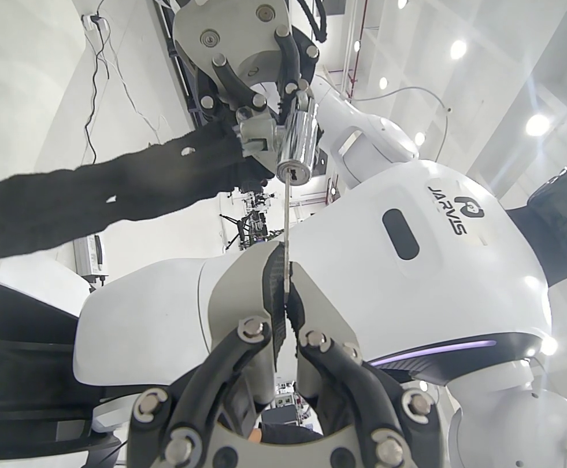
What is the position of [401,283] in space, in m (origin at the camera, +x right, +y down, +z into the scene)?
(0.127, 0.052, 0.291)

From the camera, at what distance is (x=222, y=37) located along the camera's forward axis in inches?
6.91

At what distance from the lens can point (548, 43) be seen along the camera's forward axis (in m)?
2.976

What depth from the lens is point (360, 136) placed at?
492 mm

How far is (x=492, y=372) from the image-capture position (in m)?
0.275

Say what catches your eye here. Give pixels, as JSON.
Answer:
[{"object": "chrome lock", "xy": [300, 140]}, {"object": "thin silver key", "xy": [286, 222]}, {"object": "keyhole", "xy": [292, 173]}]

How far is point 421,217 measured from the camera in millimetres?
304

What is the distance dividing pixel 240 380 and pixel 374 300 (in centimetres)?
25.4

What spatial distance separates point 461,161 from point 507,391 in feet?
17.228

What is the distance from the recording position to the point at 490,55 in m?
3.694

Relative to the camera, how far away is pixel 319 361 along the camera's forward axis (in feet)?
0.247

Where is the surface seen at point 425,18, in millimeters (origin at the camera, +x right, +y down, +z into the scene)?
(2278, -3476, 4589)

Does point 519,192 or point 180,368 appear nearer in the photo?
point 180,368

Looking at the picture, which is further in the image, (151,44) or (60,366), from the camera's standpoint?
(151,44)

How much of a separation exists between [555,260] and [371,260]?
27.4 cm

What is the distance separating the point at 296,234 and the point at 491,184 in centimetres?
487.6

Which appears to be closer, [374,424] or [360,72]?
[374,424]

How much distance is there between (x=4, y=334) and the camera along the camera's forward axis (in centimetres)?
54.3
